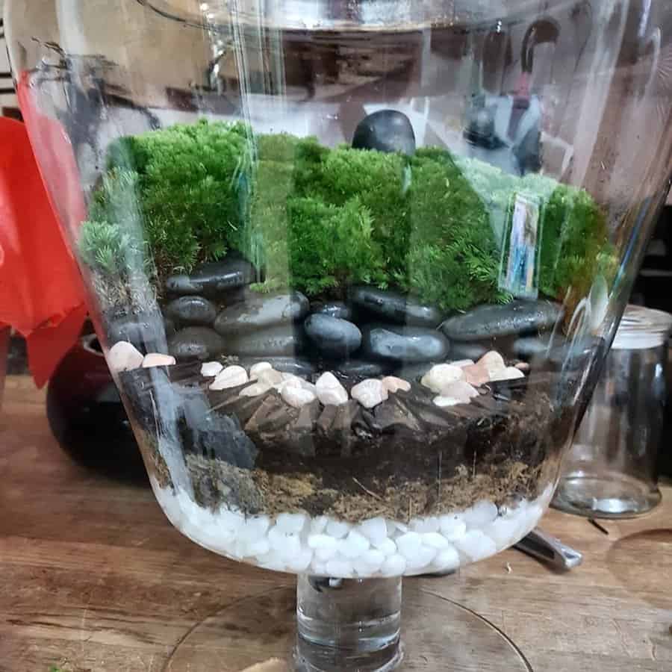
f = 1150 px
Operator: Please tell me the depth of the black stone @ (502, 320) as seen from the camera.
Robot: About 50.7 centimeters.
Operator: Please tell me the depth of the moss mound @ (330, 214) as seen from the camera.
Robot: About 49.4 centimeters.
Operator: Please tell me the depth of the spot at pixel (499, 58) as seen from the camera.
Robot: About 53.3 centimeters.
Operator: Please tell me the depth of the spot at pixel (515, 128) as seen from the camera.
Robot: About 55.4 centimeters.
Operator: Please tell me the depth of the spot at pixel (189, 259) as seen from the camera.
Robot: About 50.9 centimeters.
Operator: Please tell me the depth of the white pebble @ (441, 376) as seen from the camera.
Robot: About 49.4 centimeters.
